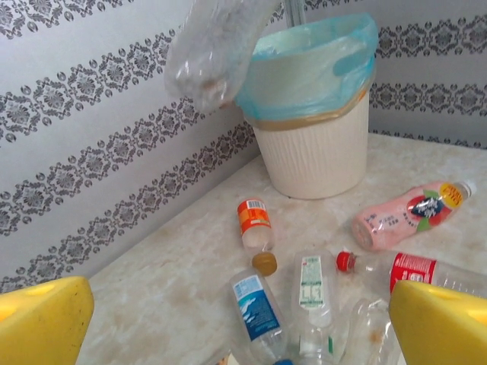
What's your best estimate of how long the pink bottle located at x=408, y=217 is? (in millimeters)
210 millimeters end to end.
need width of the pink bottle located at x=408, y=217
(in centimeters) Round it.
Around 7 centimeters, I'd say.
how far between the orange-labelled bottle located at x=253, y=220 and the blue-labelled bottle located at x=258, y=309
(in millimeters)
Around 175 millimeters, point to point.
